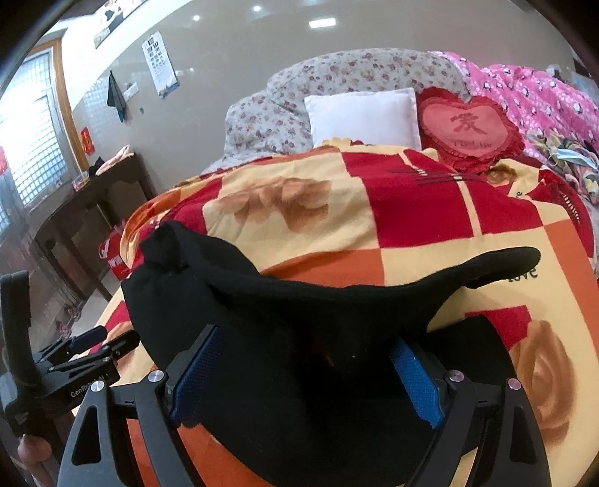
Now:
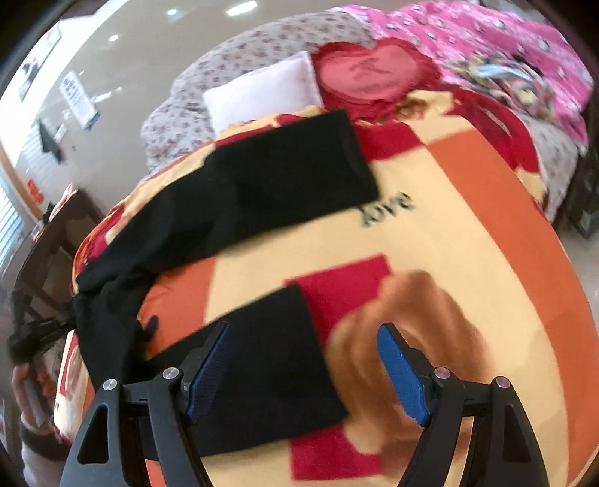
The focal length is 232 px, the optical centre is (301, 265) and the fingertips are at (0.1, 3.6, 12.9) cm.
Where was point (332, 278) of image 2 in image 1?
[502, 317]
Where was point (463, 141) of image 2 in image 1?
[564, 230]
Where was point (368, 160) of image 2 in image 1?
[507, 228]
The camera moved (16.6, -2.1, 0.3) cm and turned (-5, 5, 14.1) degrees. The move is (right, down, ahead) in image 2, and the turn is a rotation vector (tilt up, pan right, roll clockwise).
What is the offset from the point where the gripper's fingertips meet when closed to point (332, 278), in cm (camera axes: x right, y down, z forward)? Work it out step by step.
Match in image 1: (502, 317)
Lens distortion: too large to triangulate
Estimated depth ~ 18.1 cm
Right of the camera = (x - centre x) * depth / focal length = (332 - 301) * 18.1 / 232 = 2.4 cm
Down from the camera = (y - centre y) * depth / focal length = (278 - 265) * 18.1 / 232 = 1.0 cm
Offset = (right, down, depth) - fingertips = (2.4, 1.0, 18.1) - (0.1, 3.6, 12.9) = (2.3, -2.6, 5.2) cm
Between the fingers? no
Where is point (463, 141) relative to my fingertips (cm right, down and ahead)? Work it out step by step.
Match in image 1: (564, 230)
Lens distortion: too large to triangulate
Estimated depth ~ 18.0 cm
Right of the camera ~ 17.8 cm
Down from the camera ~ -13.6 cm
Offset = (right, down, depth) - fingertips = (17.8, -13.6, 18.0) - (0.1, 3.6, 12.9) = (17.7, -17.2, 5.1) cm
Between the fingers? no
